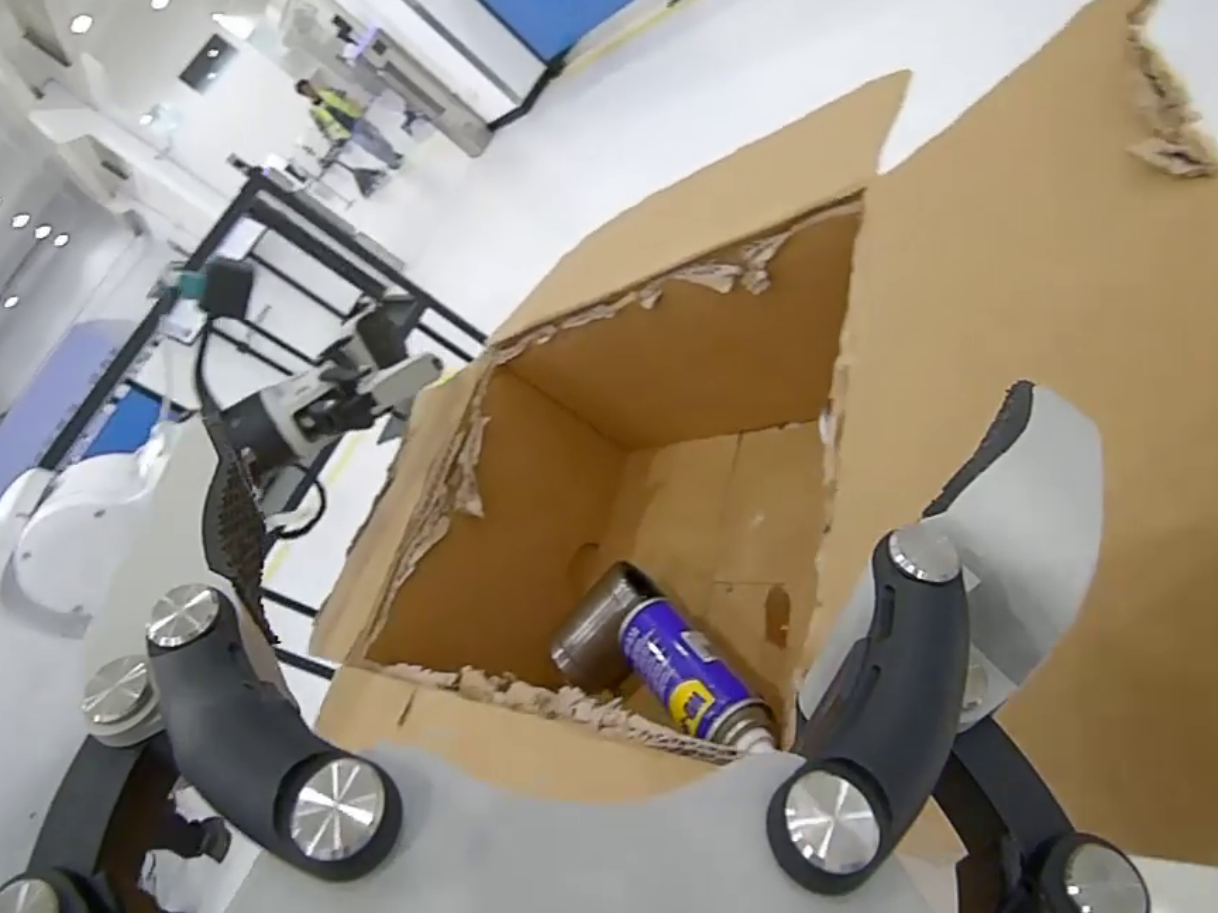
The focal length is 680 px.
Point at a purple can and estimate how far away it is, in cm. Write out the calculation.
Location: (675, 657)
Endpoints: (666, 710), (722, 660)
Span in the image = √((722 − 666)² + (710 − 660)²) = 75 px
True span ≈ 3.9 cm
Depth = focal length × true span ÷ span in the image = 680 × 3.9 ÷ 75 = 35.4 cm
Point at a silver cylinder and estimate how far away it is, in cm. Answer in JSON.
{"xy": [587, 647], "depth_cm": 42.1}
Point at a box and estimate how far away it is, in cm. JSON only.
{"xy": [756, 368], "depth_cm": 42.0}
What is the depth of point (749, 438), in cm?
48.2
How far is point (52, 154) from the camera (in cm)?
535.7
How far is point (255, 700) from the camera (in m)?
0.071
